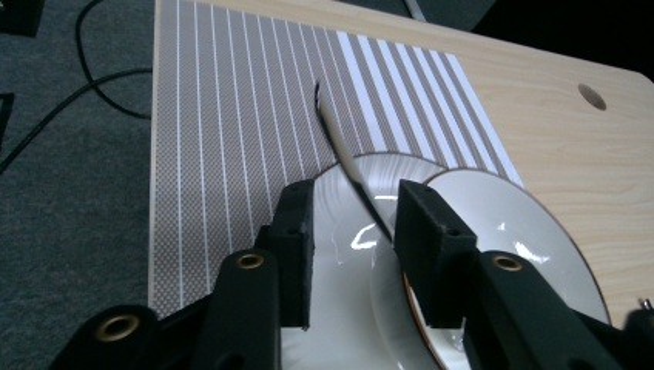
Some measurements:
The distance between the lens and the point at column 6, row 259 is 681 millimetres.
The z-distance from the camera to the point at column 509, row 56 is 436 millimetres.
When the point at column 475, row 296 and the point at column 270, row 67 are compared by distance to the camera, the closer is the point at column 475, row 296.
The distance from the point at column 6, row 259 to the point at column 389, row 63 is 843 millimetres.
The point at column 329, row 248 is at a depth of 195 millimetres.
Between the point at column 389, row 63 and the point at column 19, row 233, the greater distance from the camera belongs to the point at column 19, row 233.
